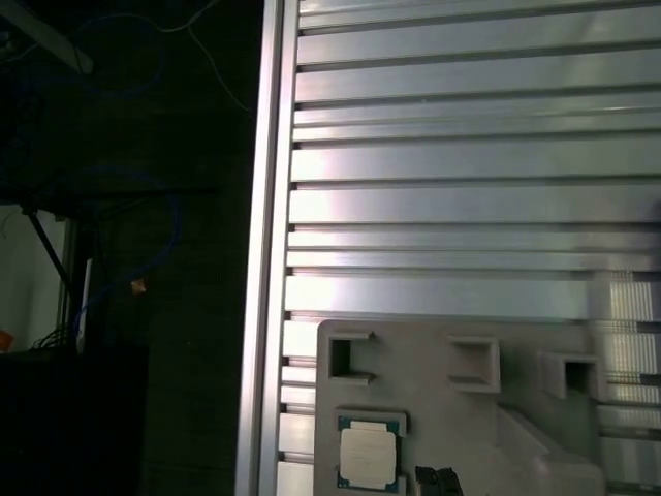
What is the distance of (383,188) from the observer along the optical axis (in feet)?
1.165

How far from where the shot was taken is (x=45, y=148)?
51.07 inches

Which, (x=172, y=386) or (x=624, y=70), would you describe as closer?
(x=624, y=70)

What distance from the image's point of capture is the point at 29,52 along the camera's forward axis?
1.365 m

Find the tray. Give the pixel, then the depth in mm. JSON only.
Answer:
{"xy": [421, 359], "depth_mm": 335}

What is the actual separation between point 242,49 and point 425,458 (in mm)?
1296

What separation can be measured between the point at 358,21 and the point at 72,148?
4.101 ft

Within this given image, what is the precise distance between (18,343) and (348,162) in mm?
1224

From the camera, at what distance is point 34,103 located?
1329mm

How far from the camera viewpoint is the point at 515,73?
1.150 ft

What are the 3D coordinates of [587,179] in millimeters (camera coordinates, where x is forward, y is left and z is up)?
(339, -215, 62)

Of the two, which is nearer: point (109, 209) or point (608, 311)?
point (608, 311)

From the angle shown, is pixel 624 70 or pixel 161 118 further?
pixel 161 118

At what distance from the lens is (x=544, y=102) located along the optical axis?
0.347 m

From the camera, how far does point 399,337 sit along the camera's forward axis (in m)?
0.338

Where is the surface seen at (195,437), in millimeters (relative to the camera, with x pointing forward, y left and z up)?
(1137, 376, -517)

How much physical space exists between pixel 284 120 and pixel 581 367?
319 millimetres

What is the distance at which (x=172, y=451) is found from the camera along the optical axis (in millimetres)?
1138
